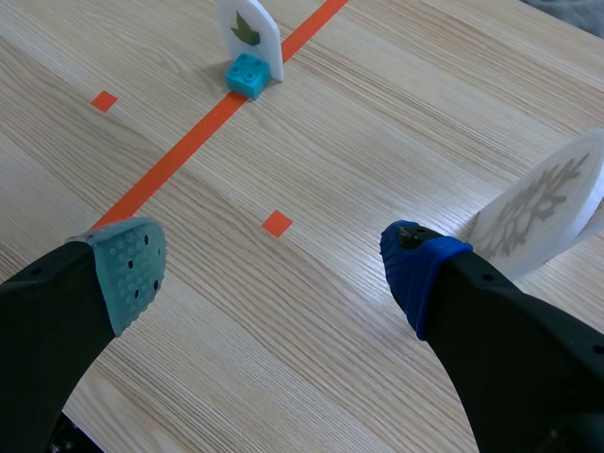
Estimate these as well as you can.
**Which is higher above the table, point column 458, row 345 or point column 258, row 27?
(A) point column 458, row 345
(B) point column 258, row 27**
A

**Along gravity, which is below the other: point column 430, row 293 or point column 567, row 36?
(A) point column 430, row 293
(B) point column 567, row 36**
B

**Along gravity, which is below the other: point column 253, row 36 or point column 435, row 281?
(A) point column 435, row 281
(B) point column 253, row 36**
B

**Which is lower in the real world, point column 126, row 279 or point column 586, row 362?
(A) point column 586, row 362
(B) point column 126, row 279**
B

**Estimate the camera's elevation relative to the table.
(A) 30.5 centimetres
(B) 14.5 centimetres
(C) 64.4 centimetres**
A

